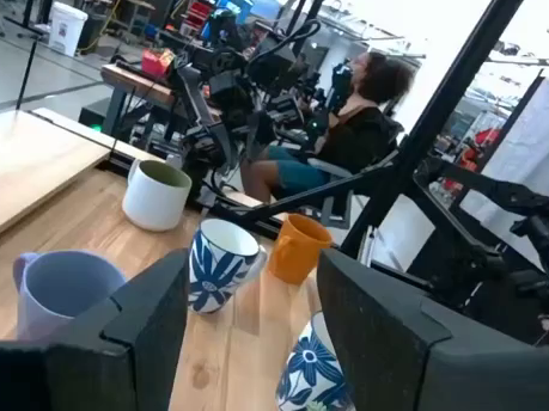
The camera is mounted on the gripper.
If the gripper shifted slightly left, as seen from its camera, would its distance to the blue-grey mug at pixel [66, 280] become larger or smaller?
smaller

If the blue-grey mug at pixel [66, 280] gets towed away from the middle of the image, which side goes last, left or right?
right

